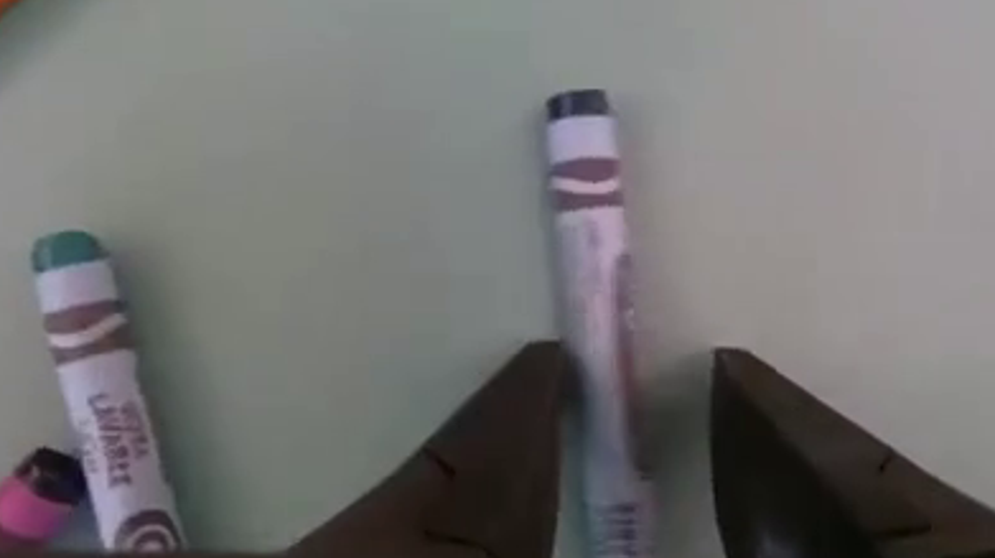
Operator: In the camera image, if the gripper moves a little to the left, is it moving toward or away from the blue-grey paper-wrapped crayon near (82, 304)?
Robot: toward
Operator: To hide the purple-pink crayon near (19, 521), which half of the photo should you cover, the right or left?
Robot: left
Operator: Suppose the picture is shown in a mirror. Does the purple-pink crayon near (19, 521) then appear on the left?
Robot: no
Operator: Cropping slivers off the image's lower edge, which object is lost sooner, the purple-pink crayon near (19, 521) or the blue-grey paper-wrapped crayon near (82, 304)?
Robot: the purple-pink crayon
